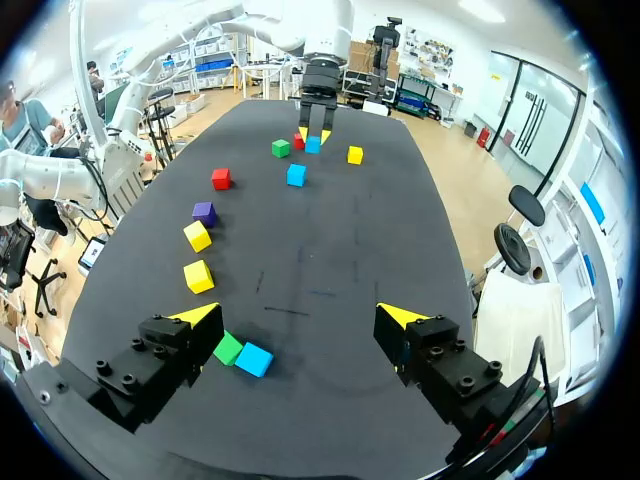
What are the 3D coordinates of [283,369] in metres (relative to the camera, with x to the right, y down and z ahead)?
(-0.027, 0.161, 0.210)

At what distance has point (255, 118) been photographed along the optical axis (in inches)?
24.22

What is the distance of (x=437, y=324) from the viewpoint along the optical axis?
6.6 cm

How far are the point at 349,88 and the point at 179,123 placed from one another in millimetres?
2794

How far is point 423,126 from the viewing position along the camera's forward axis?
2796 mm

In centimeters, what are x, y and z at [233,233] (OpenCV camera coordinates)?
(-11.7, 0.1, 32.7)

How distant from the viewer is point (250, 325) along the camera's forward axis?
24.1 centimetres

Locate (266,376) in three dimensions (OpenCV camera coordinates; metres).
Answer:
(-0.046, 0.168, 0.202)

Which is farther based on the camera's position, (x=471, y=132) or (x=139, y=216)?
(x=471, y=132)

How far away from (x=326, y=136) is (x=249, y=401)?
0.470m

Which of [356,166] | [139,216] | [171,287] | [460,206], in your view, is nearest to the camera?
[171,287]

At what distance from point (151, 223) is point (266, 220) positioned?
0.231 metres

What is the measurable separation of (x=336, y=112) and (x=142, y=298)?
2.620ft

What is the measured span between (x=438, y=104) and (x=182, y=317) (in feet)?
16.063

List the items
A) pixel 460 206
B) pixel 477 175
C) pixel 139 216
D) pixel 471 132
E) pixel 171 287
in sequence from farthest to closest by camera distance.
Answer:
1. pixel 471 132
2. pixel 477 175
3. pixel 460 206
4. pixel 139 216
5. pixel 171 287

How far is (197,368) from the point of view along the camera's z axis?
6.7 cm

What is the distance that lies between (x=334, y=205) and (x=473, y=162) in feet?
10.662

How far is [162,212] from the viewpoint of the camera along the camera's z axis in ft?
1.134

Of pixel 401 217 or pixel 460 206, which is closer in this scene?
pixel 401 217

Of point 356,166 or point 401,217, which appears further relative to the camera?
point 356,166

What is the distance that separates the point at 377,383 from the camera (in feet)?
0.658

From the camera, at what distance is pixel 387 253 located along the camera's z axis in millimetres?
322

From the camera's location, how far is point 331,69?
0.330 metres
